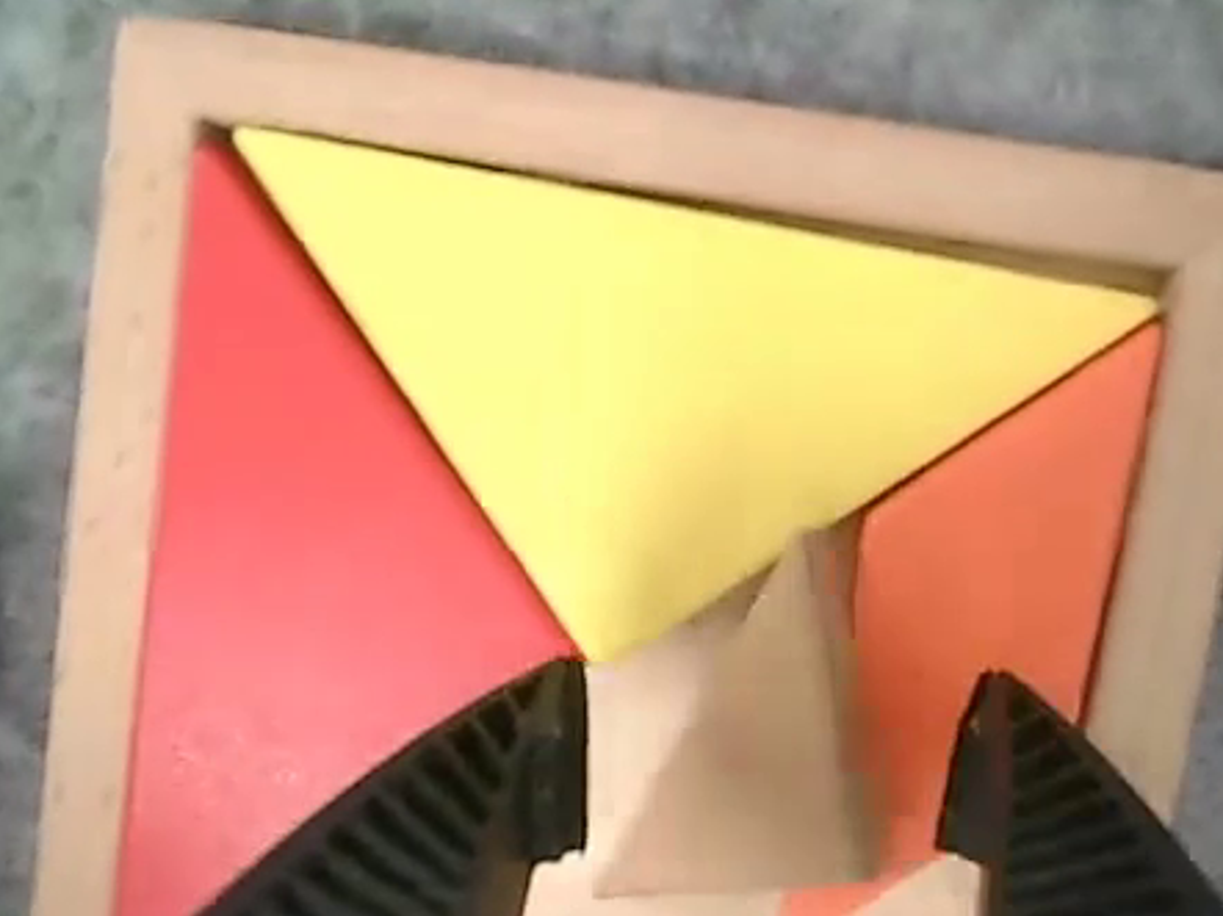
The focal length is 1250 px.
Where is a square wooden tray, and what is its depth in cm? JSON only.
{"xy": [687, 134], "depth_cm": 12.9}
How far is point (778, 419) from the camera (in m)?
0.13
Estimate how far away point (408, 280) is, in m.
0.13
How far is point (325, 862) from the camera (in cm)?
9.4
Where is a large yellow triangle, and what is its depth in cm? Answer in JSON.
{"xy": [659, 383], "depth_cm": 13.2}
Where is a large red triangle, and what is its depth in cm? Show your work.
Position in the image: (314, 563)
Opposite edges: (152, 563), (540, 603)
Size in the image = √((540 − 152)² + (603 − 563)²) = 390 px
Actual size ≈ 4.4 cm
Distance = focal length × actual size ÷ size in the image = 1250 × 4.4 ÷ 390 = 14.1 cm
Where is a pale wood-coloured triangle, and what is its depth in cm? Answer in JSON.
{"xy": [729, 770], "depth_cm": 14.0}
